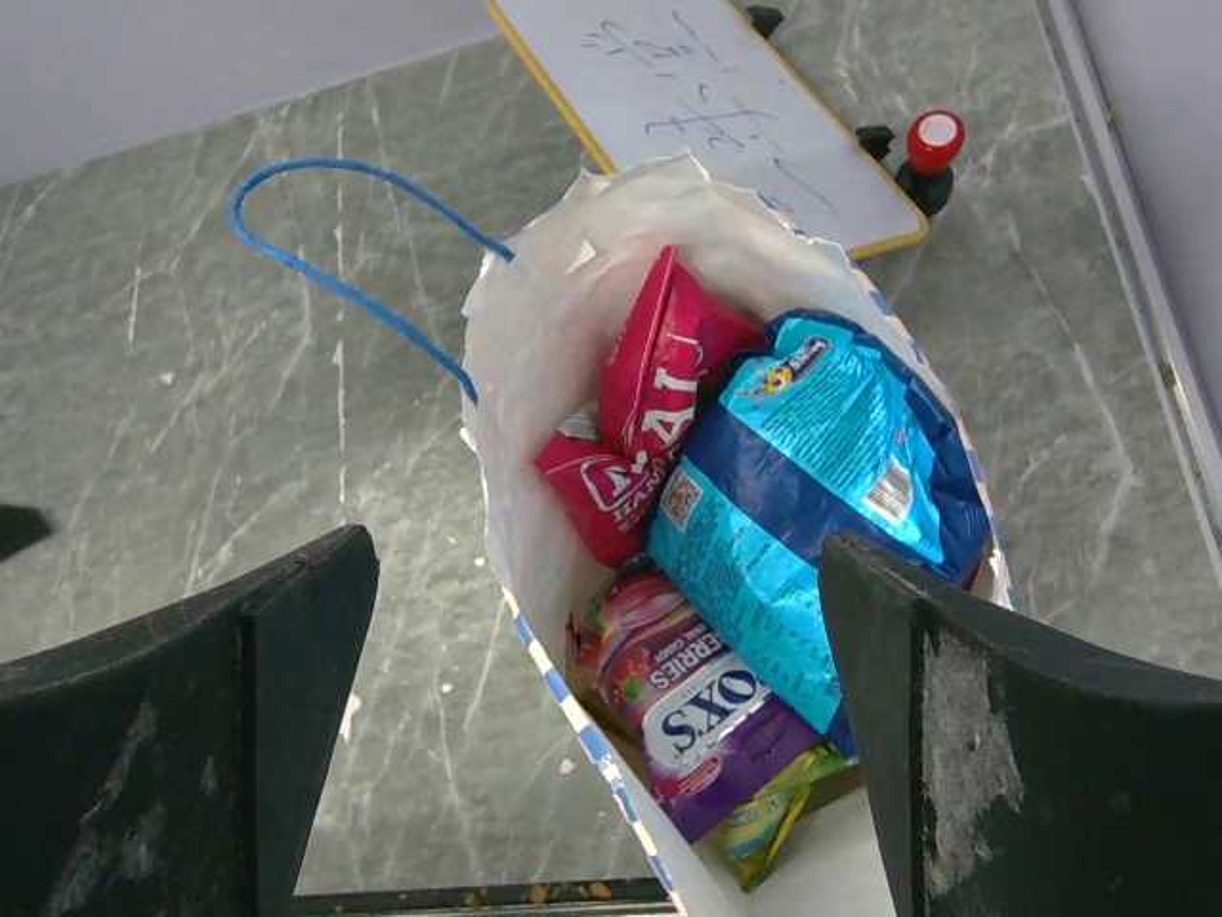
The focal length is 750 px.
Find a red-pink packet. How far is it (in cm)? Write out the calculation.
Pixel: (608, 457)
Endpoints: (574, 526), (713, 298)
Span in the image = sqrt((713 - 574)^2 + (526 - 298)^2) = 267 px
Real span ≈ 14.9 cm
Depth = focal length * real span / span in the image = 750 * 14.9 / 267 = 41.9 cm
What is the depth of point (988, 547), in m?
0.334
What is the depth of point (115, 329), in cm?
71.1
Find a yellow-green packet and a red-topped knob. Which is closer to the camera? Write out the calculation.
Yellow-green packet: pixel (757, 826), depth ≈ 38.9 cm
Red-topped knob: pixel (936, 134), depth ≈ 48.4 cm
Compare the depths: 38.9 < 48.4
Answer: yellow-green packet
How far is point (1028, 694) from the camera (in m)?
0.078
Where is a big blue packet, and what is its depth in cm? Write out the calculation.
Pixel: (821, 440)
Endpoints: (732, 644), (922, 384)
Span in the image = sqrt((922 - 732)^2 + (644 - 384)^2) = 322 px
Real span ≈ 16.5 cm
Depth = focal length * real span / span in the image = 750 * 16.5 / 322 = 38.4 cm
